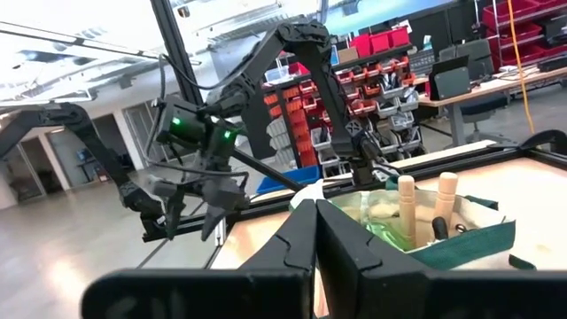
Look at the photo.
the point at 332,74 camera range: 638 millimeters.
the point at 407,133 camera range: 2268 millimeters.
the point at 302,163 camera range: 2945 millimeters.
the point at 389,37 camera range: 2116 millimeters.
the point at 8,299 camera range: 2709 millimeters.
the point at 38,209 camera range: 5165 millimeters.
